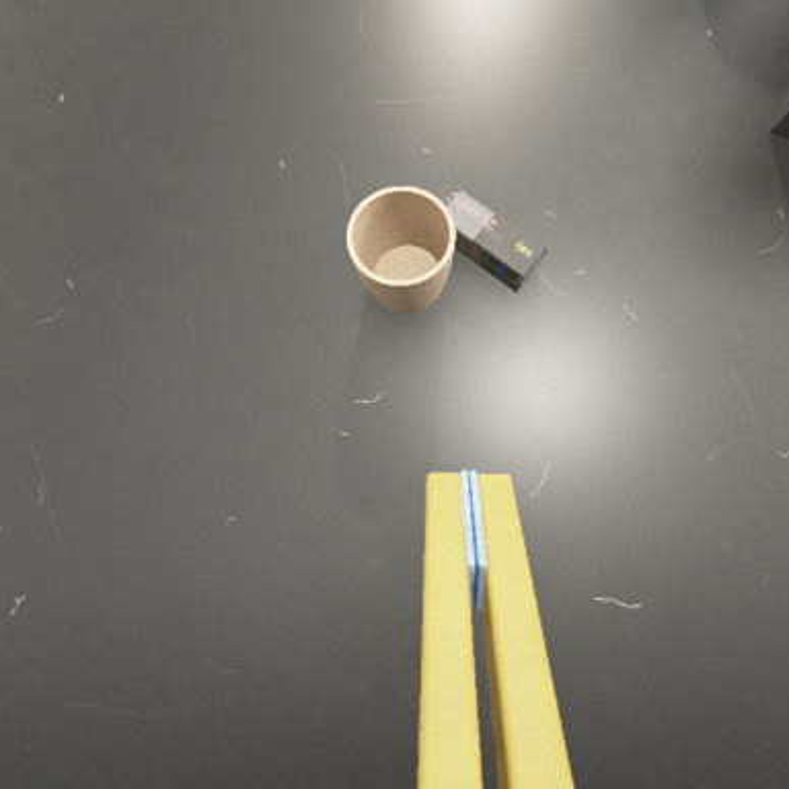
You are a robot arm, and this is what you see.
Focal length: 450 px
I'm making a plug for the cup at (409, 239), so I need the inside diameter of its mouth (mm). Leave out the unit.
45
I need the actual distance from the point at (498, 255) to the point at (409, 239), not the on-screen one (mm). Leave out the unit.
50
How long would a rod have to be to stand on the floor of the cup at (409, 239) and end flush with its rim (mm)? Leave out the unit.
43
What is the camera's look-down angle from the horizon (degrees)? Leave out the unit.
78
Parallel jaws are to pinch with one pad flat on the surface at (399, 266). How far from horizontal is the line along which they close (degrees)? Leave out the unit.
90
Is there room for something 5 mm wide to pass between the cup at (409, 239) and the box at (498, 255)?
Yes.
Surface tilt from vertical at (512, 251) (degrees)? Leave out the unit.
89
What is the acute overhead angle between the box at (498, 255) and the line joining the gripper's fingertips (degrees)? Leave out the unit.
38
